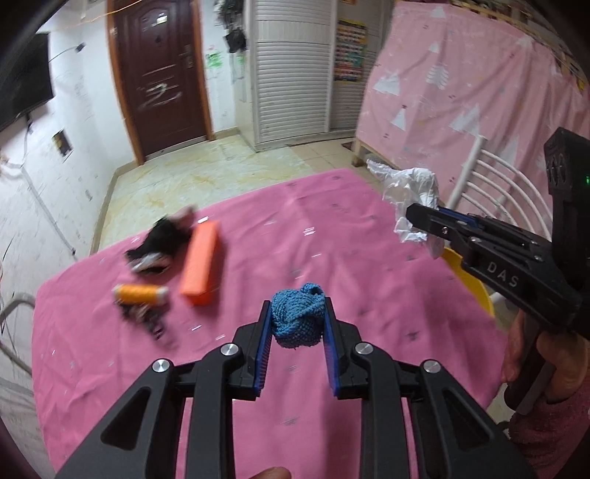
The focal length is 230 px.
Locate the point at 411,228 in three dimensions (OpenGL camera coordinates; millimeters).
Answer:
(85, 17, -152)

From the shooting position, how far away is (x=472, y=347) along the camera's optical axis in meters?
0.168

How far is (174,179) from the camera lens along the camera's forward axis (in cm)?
166.7

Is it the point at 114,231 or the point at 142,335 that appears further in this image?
the point at 114,231

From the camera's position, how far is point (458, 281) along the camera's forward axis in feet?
0.727

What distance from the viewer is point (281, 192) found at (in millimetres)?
306

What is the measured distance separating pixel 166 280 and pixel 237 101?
221.4 cm

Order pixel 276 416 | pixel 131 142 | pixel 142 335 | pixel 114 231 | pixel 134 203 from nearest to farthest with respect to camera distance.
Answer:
pixel 276 416 < pixel 142 335 < pixel 114 231 < pixel 134 203 < pixel 131 142

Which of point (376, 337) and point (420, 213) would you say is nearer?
point (420, 213)

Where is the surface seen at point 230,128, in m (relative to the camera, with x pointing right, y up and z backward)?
(-0.729, 1.355, -2.153)

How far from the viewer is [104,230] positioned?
129.0 cm

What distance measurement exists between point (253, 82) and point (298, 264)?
5.901 ft

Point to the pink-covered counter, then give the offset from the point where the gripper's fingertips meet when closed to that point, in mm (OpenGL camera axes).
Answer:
(332,236), offset (41, 52, -127)

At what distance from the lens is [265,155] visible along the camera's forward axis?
1869 millimetres

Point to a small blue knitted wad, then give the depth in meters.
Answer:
[298,320], 0.101 meters

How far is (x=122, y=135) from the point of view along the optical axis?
1.551 meters

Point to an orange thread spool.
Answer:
(142, 293)

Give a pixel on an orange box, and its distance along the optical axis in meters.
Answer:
[201, 264], 0.201 meters

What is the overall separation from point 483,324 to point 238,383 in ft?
0.873

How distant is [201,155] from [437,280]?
7.306ft

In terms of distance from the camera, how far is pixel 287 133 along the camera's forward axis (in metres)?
1.894
